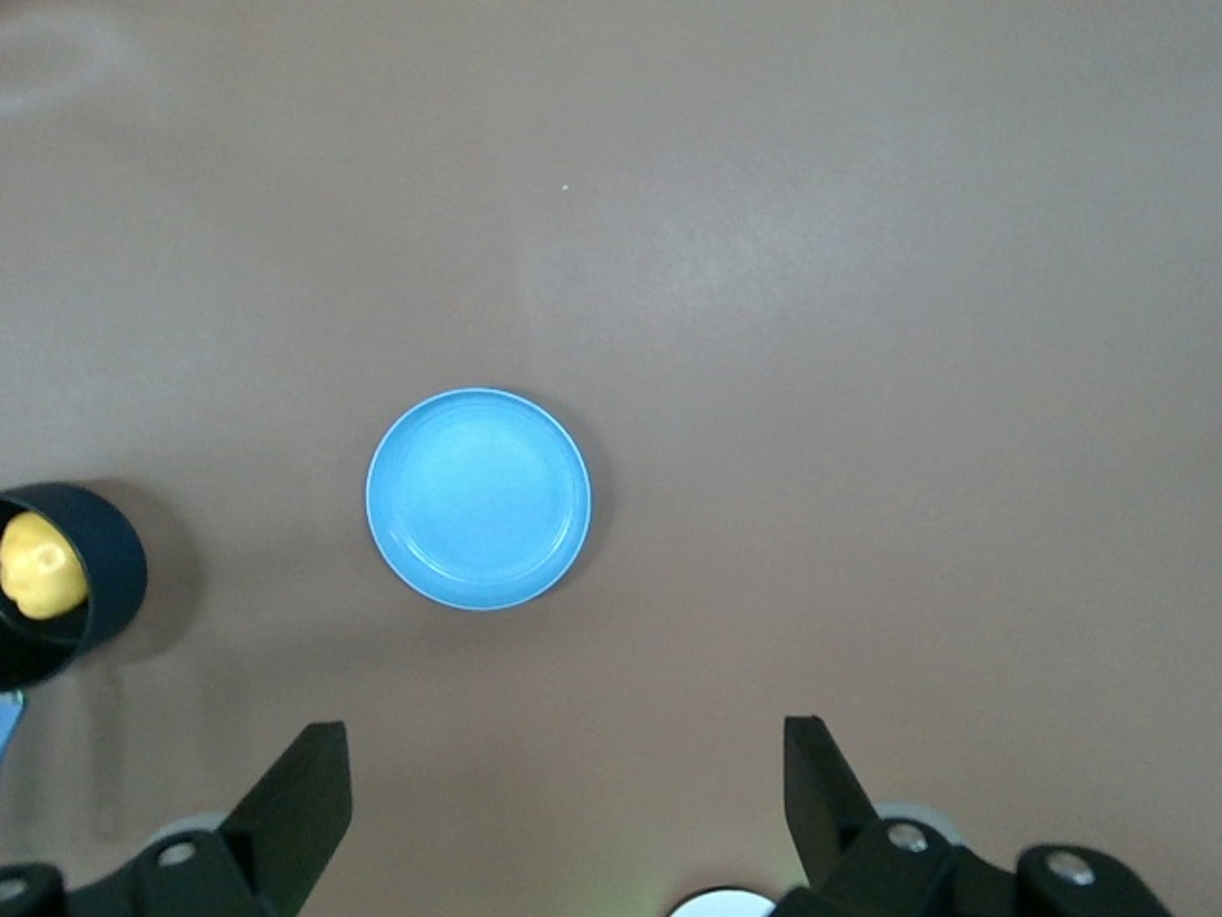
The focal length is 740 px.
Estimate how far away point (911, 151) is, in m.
0.63
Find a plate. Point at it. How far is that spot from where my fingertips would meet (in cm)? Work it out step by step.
Where the fingertips would meet: pixel (566, 730), depth ~ 16.4 cm
Plate: pixel (478, 488), depth ~ 65.6 cm
Ahead = object depth - fingertip depth = 65.6 - 16.4 = 49.2 cm
Right of the fingertips ~ -11.1 cm
Down from the fingertips ~ -3.6 cm
Distance = sqrt(ahead**2 + right**2 + down**2) = sqrt(49.2**2 + (-11.1)**2 + (-3.6)**2) = 50.6 cm
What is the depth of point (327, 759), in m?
0.14
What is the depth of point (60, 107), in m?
0.63
